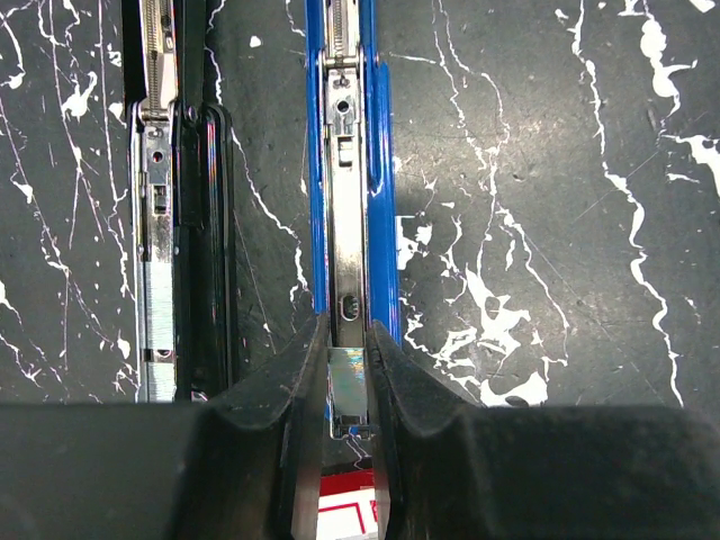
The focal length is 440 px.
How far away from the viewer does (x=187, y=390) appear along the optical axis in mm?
174

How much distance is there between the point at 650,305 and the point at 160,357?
0.638 ft

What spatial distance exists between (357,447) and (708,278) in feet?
0.527

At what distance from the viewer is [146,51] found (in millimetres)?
156

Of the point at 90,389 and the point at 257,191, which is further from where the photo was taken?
the point at 90,389

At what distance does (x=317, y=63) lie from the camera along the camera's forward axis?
0.495ft

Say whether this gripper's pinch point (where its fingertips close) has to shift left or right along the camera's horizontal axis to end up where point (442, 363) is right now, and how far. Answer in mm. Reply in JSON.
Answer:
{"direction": "right", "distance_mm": 41}

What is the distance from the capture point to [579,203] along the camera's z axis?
17.4 centimetres

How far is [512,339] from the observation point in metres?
0.184

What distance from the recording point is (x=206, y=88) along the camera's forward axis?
183 mm

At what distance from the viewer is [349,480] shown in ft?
0.630

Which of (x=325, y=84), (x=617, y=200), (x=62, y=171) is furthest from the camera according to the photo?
(x=62, y=171)

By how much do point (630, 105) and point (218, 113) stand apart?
0.527 ft

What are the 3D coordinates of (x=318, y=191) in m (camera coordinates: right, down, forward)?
(-0.012, -0.030, 0.162)

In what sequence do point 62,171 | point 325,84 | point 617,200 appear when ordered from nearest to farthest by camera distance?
point 325,84 < point 617,200 < point 62,171

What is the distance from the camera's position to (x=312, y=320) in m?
0.138

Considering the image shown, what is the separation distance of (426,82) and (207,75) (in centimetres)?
9.0

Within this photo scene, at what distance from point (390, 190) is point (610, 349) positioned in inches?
4.40

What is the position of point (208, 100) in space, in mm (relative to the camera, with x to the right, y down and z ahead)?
(-60, -72, 183)

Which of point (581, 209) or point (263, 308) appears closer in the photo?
point (581, 209)

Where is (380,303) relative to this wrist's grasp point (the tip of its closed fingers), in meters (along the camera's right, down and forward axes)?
(0.013, -0.007, 0.028)

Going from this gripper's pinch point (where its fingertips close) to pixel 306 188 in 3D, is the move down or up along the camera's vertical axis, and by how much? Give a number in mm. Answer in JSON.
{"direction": "up", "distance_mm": 54}

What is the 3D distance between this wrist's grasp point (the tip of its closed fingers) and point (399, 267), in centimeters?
4.7

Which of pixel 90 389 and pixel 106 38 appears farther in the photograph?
pixel 90 389

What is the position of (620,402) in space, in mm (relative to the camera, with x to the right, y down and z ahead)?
(113, 54, 184)

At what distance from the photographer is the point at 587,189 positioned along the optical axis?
0.566 feet

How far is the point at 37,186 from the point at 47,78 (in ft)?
0.154
